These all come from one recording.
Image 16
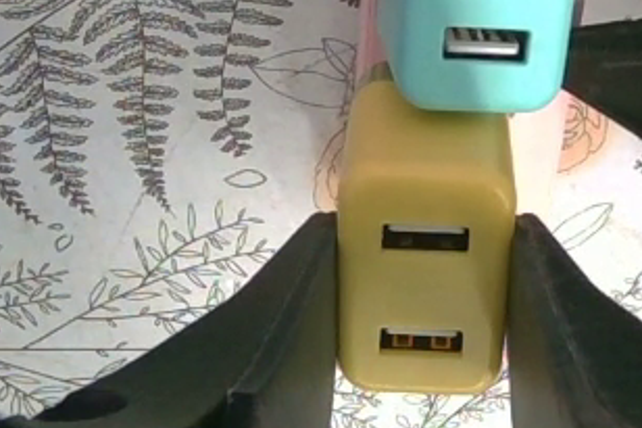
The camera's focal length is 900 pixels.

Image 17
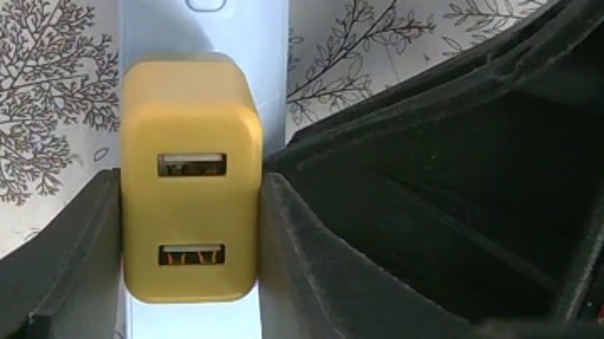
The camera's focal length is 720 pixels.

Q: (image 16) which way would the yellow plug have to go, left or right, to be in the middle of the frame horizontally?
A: Left.
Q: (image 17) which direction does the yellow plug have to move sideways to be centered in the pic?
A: Right.
